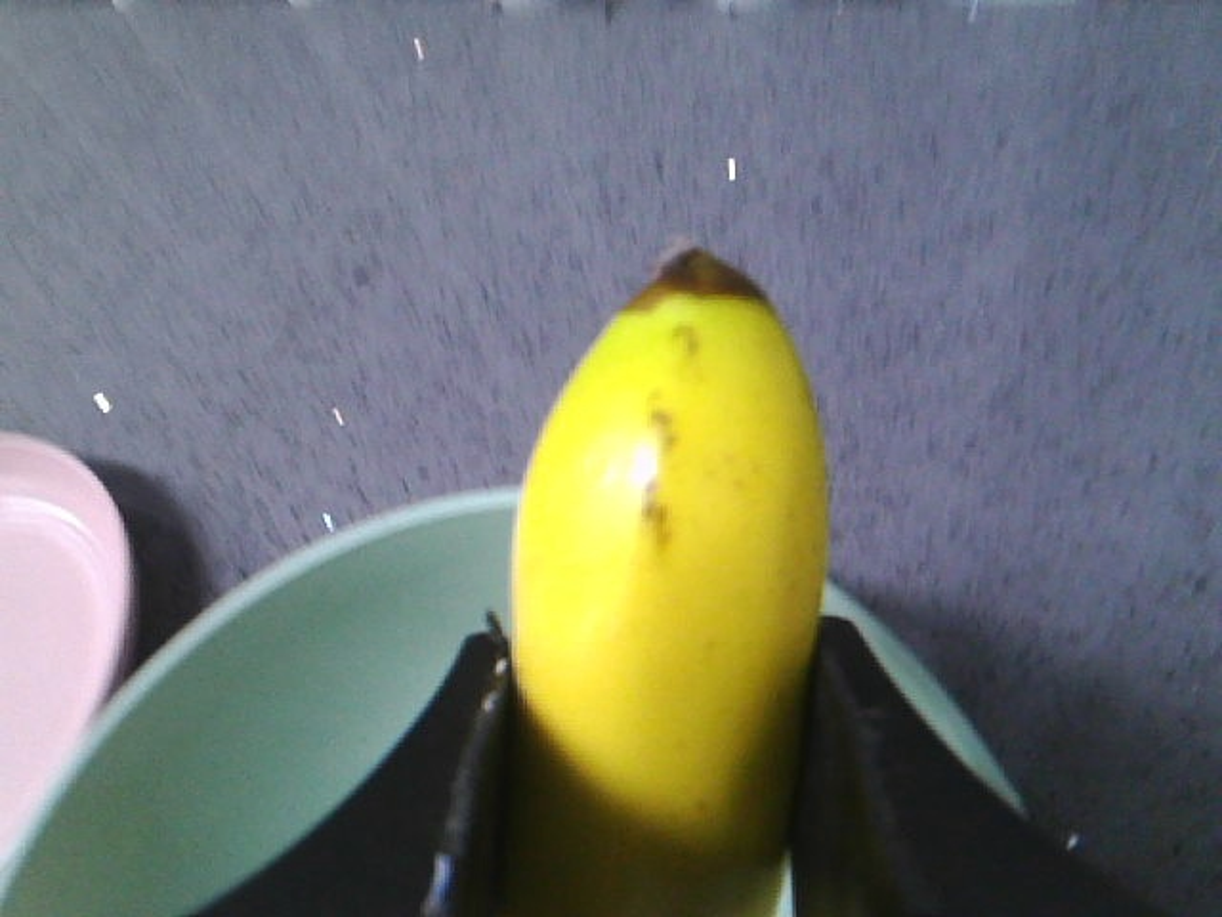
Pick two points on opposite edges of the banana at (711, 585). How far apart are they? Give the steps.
Actual span ≈ 3.3 cm
Endpoints: (511, 579), (820, 589)
Apparent span = √((820 - 511)² + (589 - 579)²) = 309 px
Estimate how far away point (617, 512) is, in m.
0.092
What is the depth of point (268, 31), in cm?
53.5
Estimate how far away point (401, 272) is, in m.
0.395
